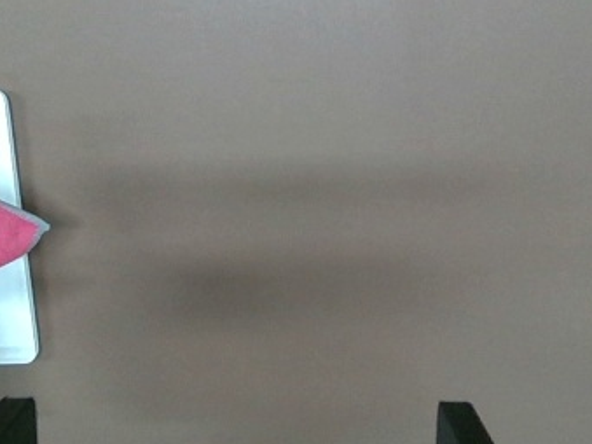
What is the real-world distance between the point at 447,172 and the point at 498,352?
0.550 ft

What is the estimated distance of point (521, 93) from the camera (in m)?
0.543

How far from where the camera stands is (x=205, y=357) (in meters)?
0.610

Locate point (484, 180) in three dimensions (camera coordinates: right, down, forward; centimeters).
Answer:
(15.6, -3.5, 56.3)

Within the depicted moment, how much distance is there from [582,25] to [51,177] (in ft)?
1.484

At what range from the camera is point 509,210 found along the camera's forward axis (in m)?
0.570

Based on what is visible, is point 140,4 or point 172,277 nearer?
point 140,4

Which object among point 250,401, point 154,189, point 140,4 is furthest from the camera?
point 250,401

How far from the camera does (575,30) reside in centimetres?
52.9

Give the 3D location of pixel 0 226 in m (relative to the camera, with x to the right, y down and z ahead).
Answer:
(-0.217, 0.003, 0.495)

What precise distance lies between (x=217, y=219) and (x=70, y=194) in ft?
0.415

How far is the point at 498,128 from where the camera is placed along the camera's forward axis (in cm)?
55.1

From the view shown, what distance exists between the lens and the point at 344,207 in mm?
571

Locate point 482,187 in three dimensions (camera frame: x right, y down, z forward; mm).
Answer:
(155, -29, 565)

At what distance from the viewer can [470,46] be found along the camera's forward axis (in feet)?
1.749

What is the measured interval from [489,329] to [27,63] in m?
0.451

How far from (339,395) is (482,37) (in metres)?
0.331

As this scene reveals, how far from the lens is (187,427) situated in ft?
2.065

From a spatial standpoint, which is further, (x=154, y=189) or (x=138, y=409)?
(x=138, y=409)

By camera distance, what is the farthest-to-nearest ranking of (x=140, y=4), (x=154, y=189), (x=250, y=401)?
(x=250, y=401), (x=154, y=189), (x=140, y=4)

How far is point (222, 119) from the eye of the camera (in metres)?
0.552

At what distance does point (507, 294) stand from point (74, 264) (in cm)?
37.4
